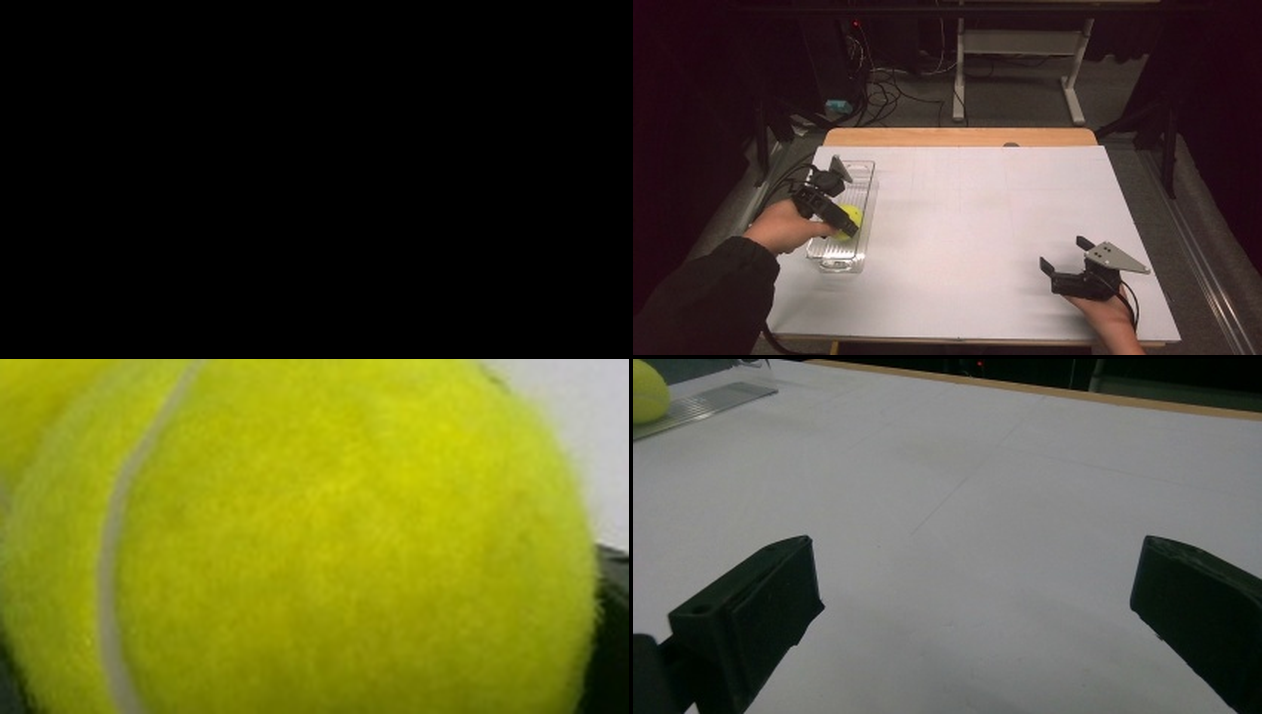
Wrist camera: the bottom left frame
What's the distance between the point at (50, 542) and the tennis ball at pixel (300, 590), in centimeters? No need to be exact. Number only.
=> 3
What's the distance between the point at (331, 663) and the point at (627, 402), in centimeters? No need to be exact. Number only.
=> 17
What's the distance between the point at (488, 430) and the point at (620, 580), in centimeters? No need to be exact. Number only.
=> 3
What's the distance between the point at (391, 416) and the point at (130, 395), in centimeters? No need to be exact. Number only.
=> 3
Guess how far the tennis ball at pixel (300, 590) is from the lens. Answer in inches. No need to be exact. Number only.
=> 3
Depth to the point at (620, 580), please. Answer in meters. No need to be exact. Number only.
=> 0.10
